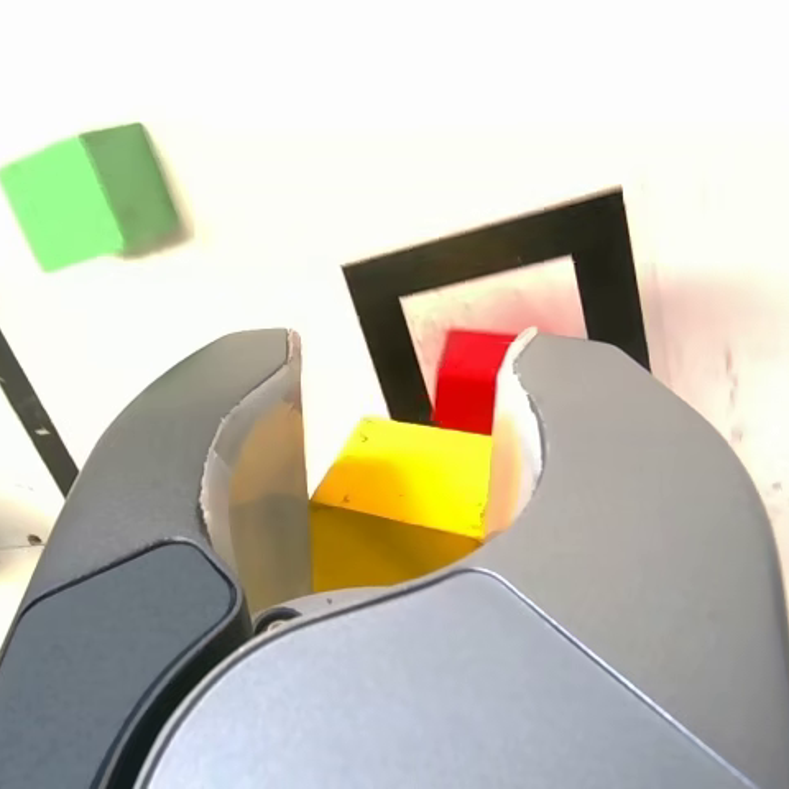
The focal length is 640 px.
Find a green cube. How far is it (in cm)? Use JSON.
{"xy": [89, 196], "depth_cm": 21.6}
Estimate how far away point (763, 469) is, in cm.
23.1
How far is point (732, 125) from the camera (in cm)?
18.8
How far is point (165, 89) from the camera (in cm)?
23.2
